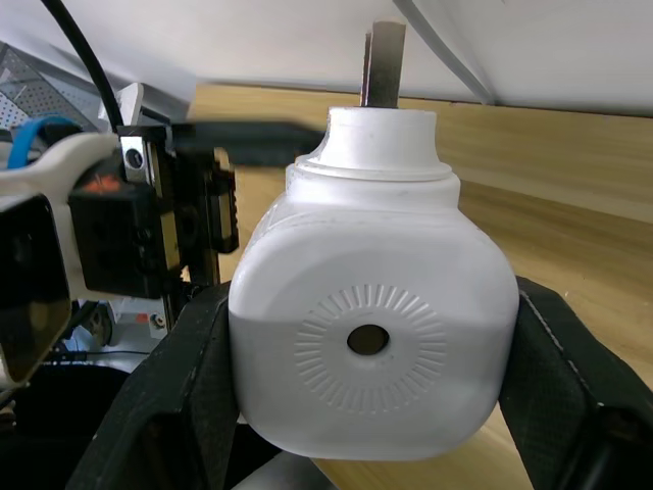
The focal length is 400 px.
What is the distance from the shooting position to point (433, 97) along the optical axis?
30.9 cm

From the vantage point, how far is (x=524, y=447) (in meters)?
0.074

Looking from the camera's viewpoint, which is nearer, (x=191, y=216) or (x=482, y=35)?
(x=191, y=216)

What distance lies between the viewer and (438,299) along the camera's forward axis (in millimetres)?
73

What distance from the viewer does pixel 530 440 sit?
0.072 m

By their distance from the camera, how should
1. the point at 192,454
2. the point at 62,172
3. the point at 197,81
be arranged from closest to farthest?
the point at 192,454 < the point at 62,172 < the point at 197,81

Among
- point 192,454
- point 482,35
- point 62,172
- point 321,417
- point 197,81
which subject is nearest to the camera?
point 192,454

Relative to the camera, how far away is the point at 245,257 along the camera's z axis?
0.245 ft

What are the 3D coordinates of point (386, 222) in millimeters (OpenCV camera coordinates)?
(11, -4, 71)

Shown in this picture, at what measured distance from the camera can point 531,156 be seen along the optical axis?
241 mm

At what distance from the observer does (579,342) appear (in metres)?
0.066

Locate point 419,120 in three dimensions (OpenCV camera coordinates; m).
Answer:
(0.017, -0.023, 0.074)

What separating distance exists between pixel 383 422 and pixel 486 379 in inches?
0.89

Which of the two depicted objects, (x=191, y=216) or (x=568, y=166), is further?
(x=568, y=166)

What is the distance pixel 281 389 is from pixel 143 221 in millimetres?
73

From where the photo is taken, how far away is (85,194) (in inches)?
4.66

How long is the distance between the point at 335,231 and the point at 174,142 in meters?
0.088

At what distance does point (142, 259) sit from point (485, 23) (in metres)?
0.204

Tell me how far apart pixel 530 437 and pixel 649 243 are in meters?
0.176

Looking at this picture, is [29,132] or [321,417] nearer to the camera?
[321,417]

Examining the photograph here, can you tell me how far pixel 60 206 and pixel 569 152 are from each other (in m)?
0.248

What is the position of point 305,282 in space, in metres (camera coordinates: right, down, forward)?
(-0.004, 0.007, 0.072)

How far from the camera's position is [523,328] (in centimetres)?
7.6
